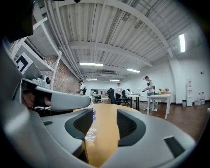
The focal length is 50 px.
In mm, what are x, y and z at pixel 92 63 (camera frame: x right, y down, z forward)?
(-565, -970, 2216)

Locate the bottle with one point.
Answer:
(91,131)

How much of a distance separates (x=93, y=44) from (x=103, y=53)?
2.643 ft

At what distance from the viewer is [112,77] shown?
4876 millimetres

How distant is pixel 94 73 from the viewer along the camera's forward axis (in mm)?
4355

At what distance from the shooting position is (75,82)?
12.085 ft

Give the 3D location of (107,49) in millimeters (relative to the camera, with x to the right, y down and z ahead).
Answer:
(102, -1353, 1725)

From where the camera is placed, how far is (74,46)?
4.685 ft

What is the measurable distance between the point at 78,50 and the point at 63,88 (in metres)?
2.000

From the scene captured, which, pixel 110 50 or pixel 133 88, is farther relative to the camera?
pixel 133 88

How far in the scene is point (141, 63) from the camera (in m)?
2.899

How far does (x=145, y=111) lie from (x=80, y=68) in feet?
15.926

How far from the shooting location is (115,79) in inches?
200.58

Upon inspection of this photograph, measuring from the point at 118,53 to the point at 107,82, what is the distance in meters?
3.399

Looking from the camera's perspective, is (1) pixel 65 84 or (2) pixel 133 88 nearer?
(1) pixel 65 84

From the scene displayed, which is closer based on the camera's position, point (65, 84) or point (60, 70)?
point (60, 70)

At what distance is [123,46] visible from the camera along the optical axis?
1.789 m

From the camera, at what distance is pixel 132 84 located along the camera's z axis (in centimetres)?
436.9
